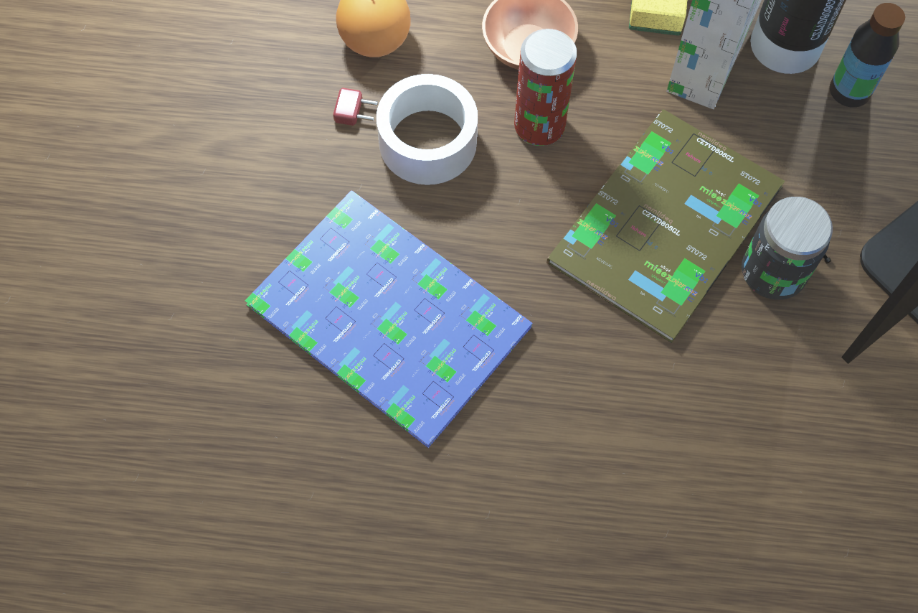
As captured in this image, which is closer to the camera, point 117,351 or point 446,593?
point 446,593

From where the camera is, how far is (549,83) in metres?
1.159

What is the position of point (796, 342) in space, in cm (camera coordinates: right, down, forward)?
(32.4, 3.4, 118.0)

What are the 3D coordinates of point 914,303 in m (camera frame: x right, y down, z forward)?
(0.383, -0.002, 1.031)

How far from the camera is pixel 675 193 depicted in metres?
1.232

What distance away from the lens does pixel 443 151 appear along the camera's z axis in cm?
120.8

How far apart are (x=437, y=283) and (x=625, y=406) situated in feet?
0.707

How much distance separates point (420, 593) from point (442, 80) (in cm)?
50.8

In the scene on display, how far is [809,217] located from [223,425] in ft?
1.878

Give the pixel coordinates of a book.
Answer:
[389, 317]

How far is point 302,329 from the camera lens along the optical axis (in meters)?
1.172

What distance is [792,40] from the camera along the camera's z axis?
125.3 cm

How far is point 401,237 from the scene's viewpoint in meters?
1.212

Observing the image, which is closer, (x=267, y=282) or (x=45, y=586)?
(x=45, y=586)

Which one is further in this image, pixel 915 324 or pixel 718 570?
pixel 915 324

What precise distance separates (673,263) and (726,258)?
0.053 metres

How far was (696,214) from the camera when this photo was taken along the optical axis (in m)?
1.222

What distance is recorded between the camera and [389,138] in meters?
1.213
